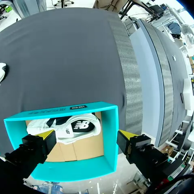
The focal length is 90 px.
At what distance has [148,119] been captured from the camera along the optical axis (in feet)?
2.401

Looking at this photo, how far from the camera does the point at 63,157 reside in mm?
322

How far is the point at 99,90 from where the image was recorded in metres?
0.368

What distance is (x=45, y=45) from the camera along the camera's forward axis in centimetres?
29.2

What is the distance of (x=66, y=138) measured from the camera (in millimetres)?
248

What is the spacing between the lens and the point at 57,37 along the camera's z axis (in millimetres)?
308

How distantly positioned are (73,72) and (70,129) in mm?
225

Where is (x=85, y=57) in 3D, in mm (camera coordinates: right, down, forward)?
(-46, -178, 349)

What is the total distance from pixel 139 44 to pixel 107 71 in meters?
0.634

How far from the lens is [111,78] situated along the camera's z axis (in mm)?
384

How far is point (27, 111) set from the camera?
0.912 ft

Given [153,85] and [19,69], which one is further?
[153,85]

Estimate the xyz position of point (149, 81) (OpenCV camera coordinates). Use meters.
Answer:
(0.496, -0.145, 0.680)

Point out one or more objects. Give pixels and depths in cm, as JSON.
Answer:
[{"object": "boxed shoe", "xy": [68, 127], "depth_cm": 25.0}]

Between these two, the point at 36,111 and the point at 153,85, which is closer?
the point at 36,111

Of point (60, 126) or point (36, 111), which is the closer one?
point (60, 126)

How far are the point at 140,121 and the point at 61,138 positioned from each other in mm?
430

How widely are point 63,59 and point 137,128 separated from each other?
1.758 feet
